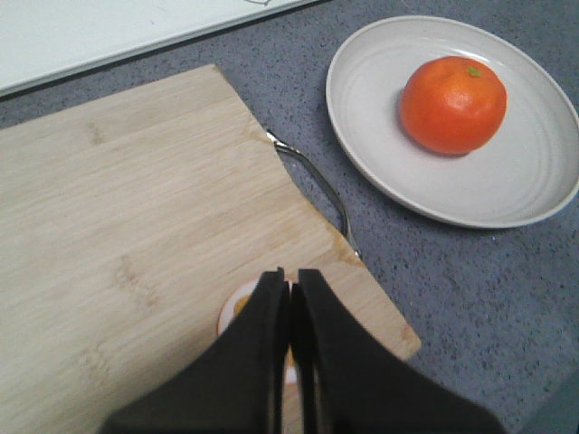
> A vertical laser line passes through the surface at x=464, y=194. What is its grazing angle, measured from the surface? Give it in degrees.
90
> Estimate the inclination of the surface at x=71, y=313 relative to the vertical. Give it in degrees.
89
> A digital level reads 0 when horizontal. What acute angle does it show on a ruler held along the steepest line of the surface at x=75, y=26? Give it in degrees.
8
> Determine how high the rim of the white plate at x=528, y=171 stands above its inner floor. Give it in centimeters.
2.7
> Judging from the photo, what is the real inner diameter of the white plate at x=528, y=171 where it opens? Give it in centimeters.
18.8
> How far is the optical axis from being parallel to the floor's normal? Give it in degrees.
29
